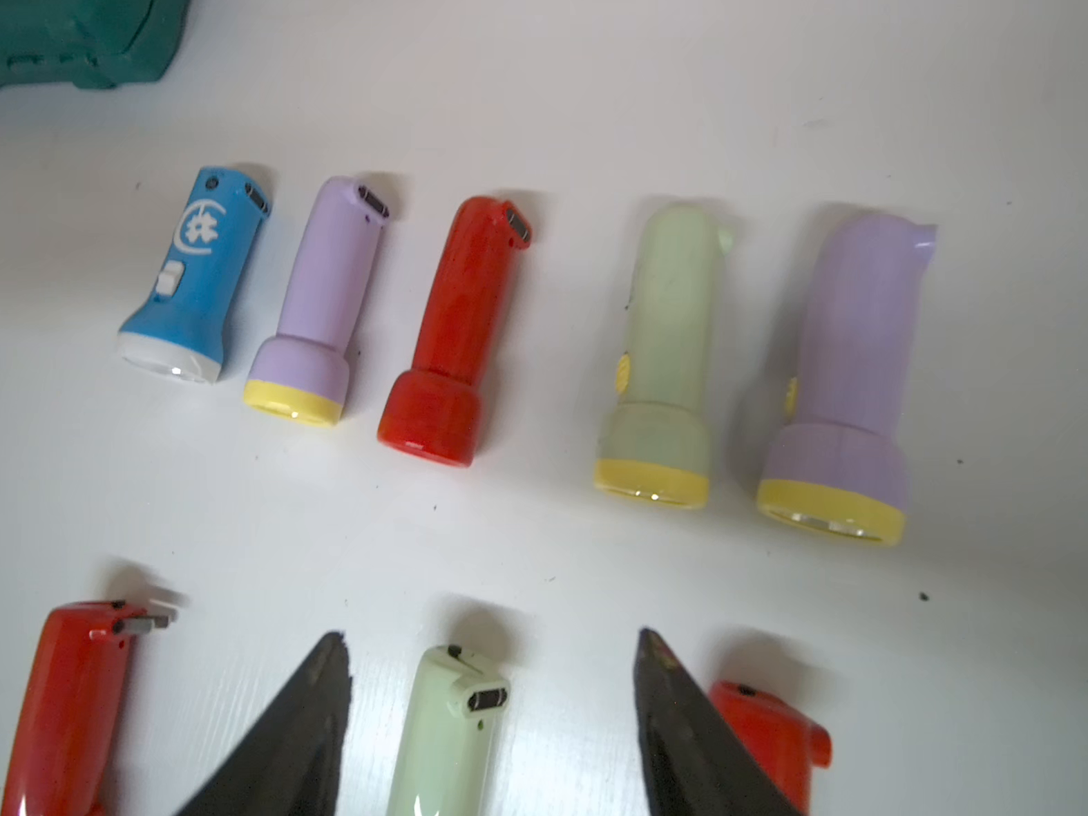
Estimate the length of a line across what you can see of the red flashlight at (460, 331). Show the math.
Physical size ≈ 12.1 cm
Edges: (421, 456), (503, 201)
Apparent size = sqrt((503 - 421)^2 + (456 - 201)^2) = 268 px
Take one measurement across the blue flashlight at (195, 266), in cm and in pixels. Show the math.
Physical size ≈ 11.6 cm
Edges: (162, 374), (227, 168)
Apparent size = sqrt((227 - 162)^2 + (374 - 168)^2) = 216 px
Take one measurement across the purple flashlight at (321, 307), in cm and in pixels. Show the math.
Physical size ≈ 11.8 cm
Edges: (287, 418), (360, 183)
Apparent size = sqrt((360 - 287)^2 + (418 - 183)^2) = 246 px
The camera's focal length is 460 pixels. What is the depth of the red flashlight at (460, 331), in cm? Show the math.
Depth = focal length * physical size / apparent size = 460 * 12.1 / 268 = 20.8 cm
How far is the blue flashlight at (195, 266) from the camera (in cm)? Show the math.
Depth = focal length * physical size / apparent size = 460 * 11.6 / 216 = 24.7 cm
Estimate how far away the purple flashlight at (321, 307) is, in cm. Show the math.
Depth = focal length * physical size / apparent size = 460 * 11.8 / 246 = 22.1 cm
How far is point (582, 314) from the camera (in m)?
0.234
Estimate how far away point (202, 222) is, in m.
0.260
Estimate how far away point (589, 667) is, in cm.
20.1
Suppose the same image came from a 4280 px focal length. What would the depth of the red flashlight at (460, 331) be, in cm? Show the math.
Depth = focal length * physical size / apparent size = 4280 * 12.1 / 268 = 193.2 cm
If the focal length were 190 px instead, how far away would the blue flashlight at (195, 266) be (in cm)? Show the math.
Depth = focal length * physical size / apparent size = 190 * 11.6 / 216 = 10.2 cm
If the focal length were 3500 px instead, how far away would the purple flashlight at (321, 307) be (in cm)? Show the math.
Depth = focal length * physical size / apparent size = 3500 * 11.8 / 246 = 167.9 cm
